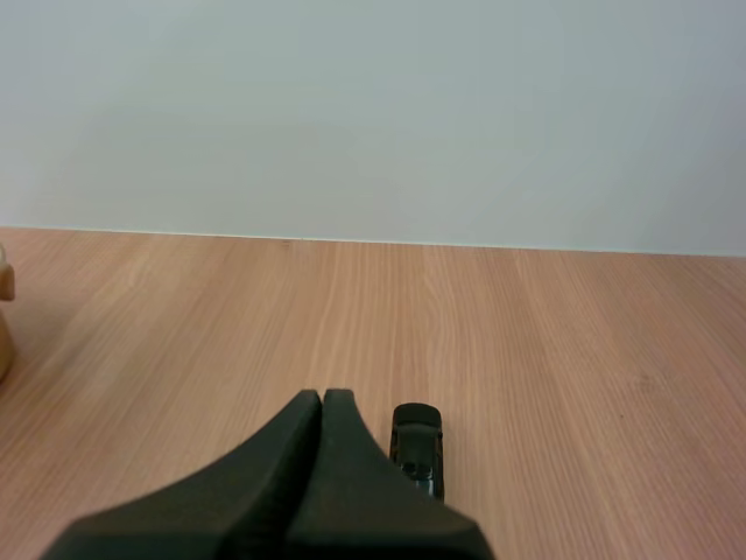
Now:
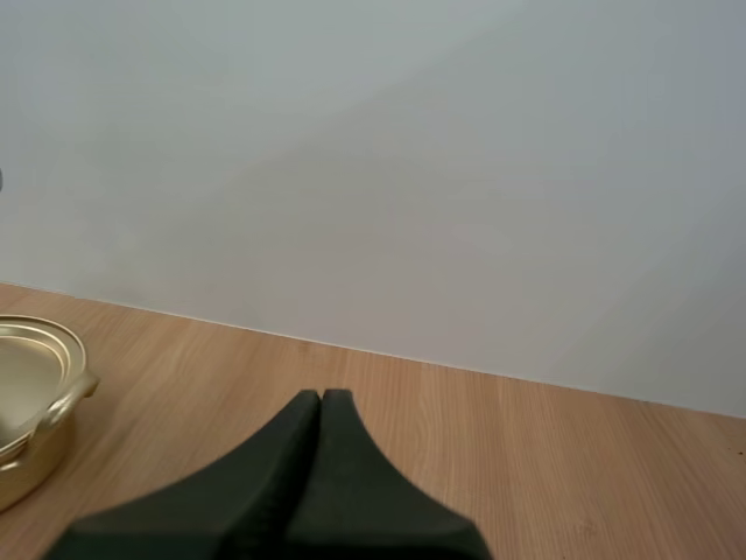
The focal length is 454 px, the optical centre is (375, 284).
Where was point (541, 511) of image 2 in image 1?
[586, 372]
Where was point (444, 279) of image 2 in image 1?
[437, 132]
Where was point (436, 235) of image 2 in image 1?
[420, 72]
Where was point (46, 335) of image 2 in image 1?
out of view
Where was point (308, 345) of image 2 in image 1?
[289, 243]
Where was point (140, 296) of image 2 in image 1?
[88, 215]
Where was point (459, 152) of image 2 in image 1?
out of view
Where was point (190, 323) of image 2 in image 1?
[151, 238]
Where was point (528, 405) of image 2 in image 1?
[552, 272]
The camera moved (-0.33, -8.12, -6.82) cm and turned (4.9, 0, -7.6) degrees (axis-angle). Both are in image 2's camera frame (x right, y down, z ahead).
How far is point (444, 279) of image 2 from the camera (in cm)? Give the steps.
In image 1: (437, 132)
Lens distortion: small
With the camera's turn undone = (437, 132) rotated by (-4.9, 0, 7.6) degrees = (452, 183)
Shift in y = 183 - 279 = -96 px
Pixels from centre = 183 - 284 = -101 px
Depth = (focal length * move down - pixels from centre * move ahead) / shift = (454 * (-8.12) - (-101) * (-6.82)) / (-96) = (-3686.48 - 688.82) / (-96) = -4375.3 / (-96) = 45.6 cm
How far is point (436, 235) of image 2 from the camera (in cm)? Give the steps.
In image 1: (420, 72)
Lens distortion: small
With the camera's turn undone = (420, 72) rotated by (-4.9, 0, 7.6) degrees = (443, 125)
Shift in y = 125 - 235 = -110 px
Pixels from centre = 125 - 284 = -159 px
Depth = (focal length * move down - pixels from centre * move ahead) / shift = (454 * (-8.12) - (-159) * (-6.82)) / (-110) = (-3686.48 - 1084.38) / (-110) = -4770.86 / (-110) = 43.4 cm
